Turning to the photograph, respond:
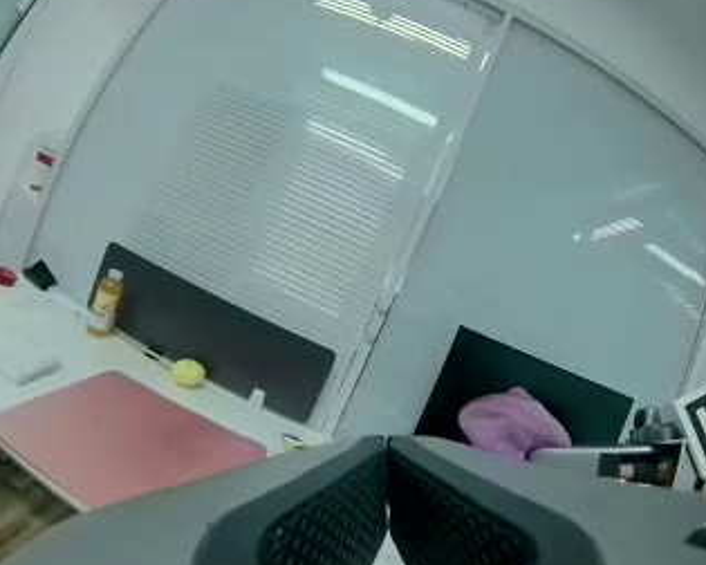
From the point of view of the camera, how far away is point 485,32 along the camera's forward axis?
3.265 feet

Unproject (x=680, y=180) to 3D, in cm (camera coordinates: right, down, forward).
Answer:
(128.5, -40.3, 96.2)

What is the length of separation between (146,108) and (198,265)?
59.4 cm

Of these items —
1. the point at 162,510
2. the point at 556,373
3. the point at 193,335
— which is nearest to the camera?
the point at 162,510

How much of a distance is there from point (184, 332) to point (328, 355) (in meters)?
0.43

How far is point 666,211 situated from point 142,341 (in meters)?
1.87

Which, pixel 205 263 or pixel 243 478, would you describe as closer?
pixel 243 478

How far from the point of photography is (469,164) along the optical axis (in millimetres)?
982

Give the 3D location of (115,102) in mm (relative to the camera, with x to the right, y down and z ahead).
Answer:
(-860, -633, 1006)

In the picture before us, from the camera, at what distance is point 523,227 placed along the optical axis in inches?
38.36

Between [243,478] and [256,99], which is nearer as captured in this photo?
[243,478]

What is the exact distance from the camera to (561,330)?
0.96 meters

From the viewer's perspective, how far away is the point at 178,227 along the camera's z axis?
0.99 metres

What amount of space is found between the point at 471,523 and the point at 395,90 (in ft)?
3.78

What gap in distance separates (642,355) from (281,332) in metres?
1.23

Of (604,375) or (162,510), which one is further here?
(604,375)

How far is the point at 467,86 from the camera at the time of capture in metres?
0.99

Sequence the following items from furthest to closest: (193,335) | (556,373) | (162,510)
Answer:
(193,335) > (556,373) > (162,510)

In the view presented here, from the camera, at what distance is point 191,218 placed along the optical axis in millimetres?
992

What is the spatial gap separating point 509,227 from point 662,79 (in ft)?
3.41

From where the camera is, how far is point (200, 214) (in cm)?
99.2

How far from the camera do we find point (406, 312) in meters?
0.98

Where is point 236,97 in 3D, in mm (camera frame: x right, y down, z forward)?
(-387, -597, 1002)
